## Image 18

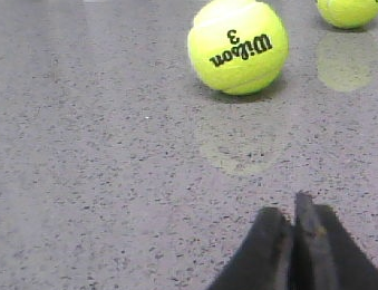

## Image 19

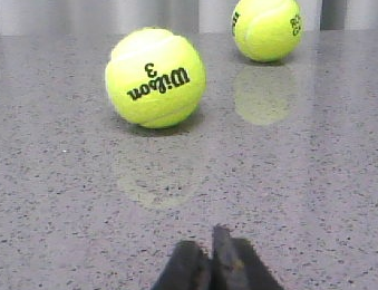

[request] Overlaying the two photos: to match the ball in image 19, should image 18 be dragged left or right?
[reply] Left.
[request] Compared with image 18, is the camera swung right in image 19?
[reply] Yes.
